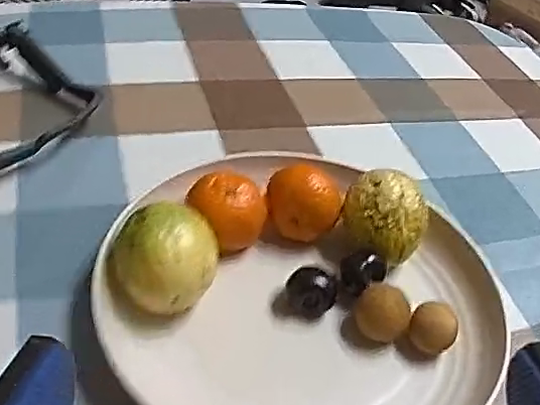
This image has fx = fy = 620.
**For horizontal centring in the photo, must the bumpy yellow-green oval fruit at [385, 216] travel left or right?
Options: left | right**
left

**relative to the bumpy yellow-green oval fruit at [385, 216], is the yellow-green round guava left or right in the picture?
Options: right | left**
left

